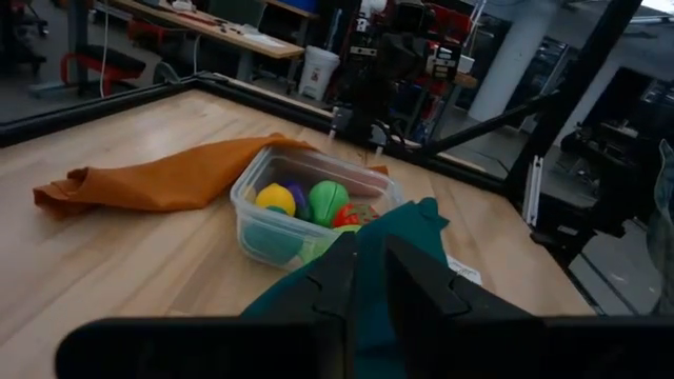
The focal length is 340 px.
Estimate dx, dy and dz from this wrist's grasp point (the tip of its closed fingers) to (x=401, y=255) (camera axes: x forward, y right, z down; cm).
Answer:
(-2.3, 0.6, -0.3)

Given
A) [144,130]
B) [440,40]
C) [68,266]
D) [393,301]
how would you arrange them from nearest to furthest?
[393,301], [68,266], [144,130], [440,40]

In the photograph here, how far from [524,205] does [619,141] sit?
0.326 meters

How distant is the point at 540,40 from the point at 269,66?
3872 millimetres

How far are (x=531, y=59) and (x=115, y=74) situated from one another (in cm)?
511.3

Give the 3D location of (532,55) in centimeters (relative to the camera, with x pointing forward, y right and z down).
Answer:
(483.4, 276.3, -196.9)

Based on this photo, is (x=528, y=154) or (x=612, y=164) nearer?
(x=528, y=154)

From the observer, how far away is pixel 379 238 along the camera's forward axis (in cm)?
27.7

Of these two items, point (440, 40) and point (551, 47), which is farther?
point (551, 47)

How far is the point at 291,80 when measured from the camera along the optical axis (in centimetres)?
481.5

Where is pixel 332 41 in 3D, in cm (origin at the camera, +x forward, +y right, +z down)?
(447.9, -9.2, -199.3)

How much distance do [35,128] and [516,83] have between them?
18.685ft

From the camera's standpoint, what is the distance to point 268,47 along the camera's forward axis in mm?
2070

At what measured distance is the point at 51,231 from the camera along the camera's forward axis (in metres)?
0.284

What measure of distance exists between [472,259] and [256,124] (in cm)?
45.4

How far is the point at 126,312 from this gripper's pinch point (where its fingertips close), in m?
0.222

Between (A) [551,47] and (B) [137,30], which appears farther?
(A) [551,47]

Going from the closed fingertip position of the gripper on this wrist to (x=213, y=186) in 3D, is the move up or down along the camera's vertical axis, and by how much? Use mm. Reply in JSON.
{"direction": "up", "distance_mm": 26}

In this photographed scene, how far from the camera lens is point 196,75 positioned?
74.9 centimetres

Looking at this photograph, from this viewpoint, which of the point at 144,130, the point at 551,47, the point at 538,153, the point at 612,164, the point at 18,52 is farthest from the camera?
the point at 551,47

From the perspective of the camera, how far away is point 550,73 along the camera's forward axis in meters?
4.876

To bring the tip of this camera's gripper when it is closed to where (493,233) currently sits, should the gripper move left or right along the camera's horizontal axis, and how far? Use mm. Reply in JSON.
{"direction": "right", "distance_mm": 250}

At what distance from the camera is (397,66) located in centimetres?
51.0

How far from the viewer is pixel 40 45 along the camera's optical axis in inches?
125.63

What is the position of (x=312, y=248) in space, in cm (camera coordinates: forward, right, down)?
(29.5, -2.3, 4.9)

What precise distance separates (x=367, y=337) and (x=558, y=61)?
5.851 m

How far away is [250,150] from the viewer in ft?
1.294
